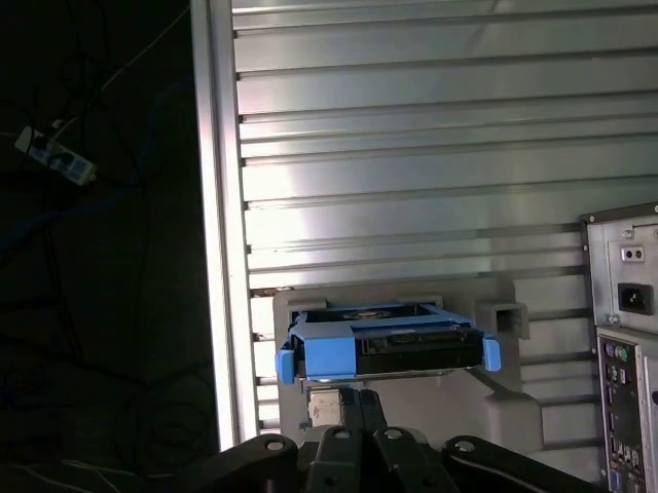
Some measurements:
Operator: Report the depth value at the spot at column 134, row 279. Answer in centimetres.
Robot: The camera is 117.6 centimetres from the spot at column 134, row 279.
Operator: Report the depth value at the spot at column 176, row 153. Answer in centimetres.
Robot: The camera is 118.8 centimetres from the spot at column 176, row 153.
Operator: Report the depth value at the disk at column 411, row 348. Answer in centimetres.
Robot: The camera is 21.4 centimetres from the disk at column 411, row 348.
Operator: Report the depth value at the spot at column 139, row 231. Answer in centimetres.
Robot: The camera is 117.9 centimetres from the spot at column 139, row 231.
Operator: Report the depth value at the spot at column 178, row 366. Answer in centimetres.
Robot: The camera is 117.9 centimetres from the spot at column 178, row 366.
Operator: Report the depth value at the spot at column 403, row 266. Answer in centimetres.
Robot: The camera is 36.9 centimetres from the spot at column 403, row 266.
